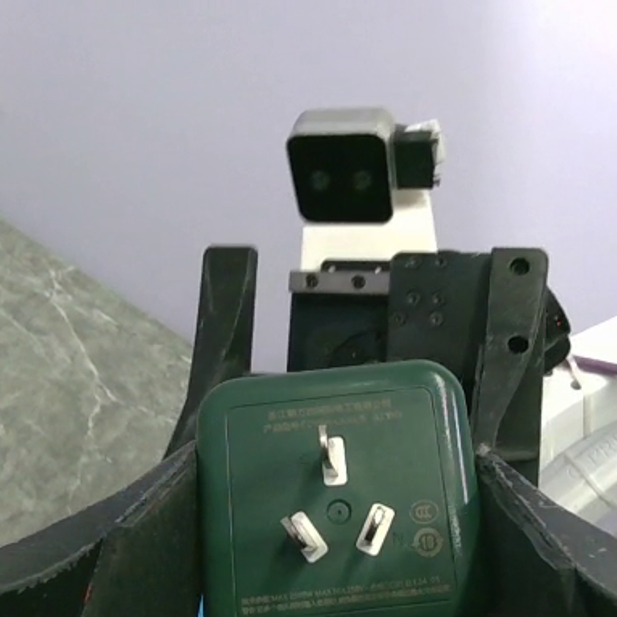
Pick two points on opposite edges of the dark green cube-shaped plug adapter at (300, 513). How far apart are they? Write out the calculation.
Actual span ≈ 5.4 cm
Edges: (203, 523), (477, 495)
Span in pixels = √((477 − 203)² + (523 − 495)²) = 275 px
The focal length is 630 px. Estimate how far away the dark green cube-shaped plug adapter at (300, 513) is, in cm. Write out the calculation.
Depth = focal length × actual span / span in pixels = 630 × 5.4 / 275 = 12.4 cm
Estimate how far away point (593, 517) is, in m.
0.48
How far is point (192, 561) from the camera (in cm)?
12.4
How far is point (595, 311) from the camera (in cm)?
71.4
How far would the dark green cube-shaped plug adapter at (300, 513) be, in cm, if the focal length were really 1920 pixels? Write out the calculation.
Depth = focal length × actual span / span in pixels = 1920 × 5.4 / 275 = 37.7 cm
